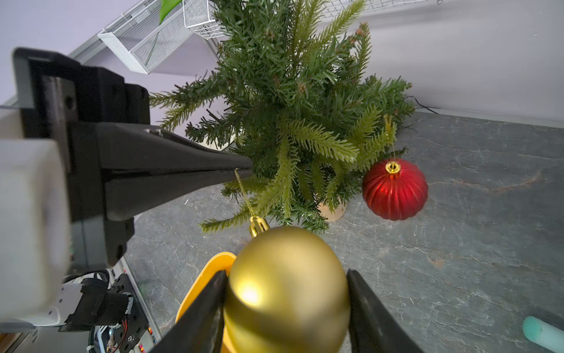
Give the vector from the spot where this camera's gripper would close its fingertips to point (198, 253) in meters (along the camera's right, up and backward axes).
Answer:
(-0.220, -0.146, -0.416)

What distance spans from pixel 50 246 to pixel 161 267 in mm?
568

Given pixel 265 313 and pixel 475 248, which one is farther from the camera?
pixel 475 248

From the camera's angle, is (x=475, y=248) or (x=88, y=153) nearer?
(x=88, y=153)

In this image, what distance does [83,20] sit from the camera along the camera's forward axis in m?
0.529

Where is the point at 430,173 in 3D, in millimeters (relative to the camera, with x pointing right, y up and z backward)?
(289, -4, -387)

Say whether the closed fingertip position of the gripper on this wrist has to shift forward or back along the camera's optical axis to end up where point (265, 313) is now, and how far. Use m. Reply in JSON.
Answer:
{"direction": "back", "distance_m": 0.025}

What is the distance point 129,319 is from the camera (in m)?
0.480

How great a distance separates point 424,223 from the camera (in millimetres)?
349

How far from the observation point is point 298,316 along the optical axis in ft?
0.226

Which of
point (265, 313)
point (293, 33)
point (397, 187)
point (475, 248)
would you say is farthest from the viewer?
point (475, 248)

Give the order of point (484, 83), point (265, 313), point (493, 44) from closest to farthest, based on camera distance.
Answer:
point (265, 313) < point (493, 44) < point (484, 83)

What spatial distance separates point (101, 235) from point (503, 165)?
535mm

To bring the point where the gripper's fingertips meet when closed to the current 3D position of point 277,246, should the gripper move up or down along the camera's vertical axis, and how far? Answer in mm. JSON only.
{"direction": "up", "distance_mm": 22}

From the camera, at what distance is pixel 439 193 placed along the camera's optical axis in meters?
0.364

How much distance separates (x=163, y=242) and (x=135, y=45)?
0.531 meters

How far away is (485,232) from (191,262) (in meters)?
0.598

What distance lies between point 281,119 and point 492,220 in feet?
1.233

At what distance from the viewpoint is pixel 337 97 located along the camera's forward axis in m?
0.199

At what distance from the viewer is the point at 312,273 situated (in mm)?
75

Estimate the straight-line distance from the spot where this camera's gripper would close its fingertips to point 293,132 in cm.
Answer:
12.1

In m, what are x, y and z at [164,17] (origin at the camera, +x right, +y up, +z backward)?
(-0.362, 0.436, -0.600)

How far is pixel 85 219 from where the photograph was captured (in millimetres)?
80

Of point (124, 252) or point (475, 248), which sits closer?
point (124, 252)

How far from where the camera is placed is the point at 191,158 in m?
0.114

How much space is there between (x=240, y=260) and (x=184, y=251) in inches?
21.27

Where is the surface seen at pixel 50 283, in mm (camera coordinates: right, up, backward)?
(-85, -38, -72)
